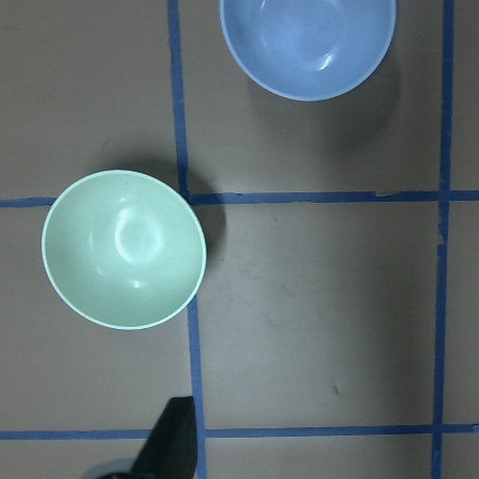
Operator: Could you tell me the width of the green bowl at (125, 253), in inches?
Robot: 5.3
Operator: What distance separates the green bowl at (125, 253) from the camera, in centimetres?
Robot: 44.7
